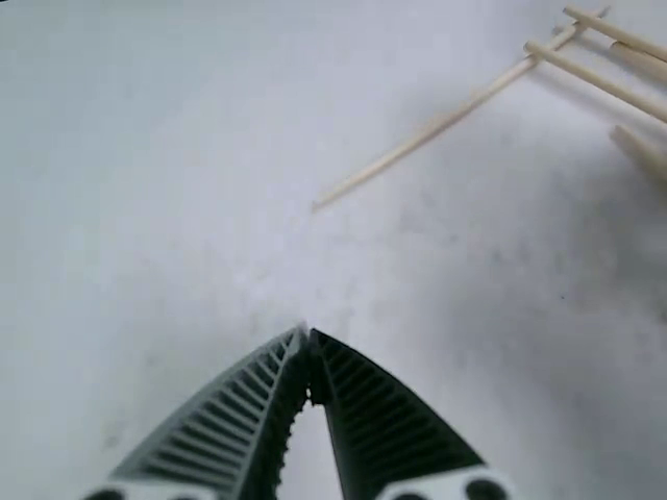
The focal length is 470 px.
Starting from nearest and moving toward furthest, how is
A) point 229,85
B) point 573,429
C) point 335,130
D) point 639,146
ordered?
point 573,429 → point 639,146 → point 335,130 → point 229,85

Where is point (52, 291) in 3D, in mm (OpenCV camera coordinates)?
(-158, 23, 266)

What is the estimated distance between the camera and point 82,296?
10.19 inches

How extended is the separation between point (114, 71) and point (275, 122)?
0.503 ft

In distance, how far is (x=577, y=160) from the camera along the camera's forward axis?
0.714 feet

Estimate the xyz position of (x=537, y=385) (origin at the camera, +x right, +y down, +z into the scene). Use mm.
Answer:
(77, 52, 180)

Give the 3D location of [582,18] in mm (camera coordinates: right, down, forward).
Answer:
(133, -124, 252)

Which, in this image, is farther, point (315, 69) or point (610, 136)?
point (315, 69)

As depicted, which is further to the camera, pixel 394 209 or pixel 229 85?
pixel 229 85

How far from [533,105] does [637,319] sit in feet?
0.379

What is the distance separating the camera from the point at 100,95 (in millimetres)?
338

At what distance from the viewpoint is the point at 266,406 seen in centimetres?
9.8

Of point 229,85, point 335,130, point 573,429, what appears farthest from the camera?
point 229,85

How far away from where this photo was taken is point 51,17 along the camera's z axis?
0.409 metres

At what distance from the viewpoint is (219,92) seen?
30.6 centimetres

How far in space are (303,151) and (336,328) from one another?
10.7 cm

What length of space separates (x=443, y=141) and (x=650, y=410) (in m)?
0.147

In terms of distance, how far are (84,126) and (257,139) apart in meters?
0.137

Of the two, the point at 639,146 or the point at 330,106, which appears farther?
the point at 330,106

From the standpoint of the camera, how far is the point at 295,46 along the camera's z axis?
0.307m

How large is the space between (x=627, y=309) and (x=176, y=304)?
0.202 m

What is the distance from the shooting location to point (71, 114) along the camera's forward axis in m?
0.338

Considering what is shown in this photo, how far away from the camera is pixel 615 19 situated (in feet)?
0.818
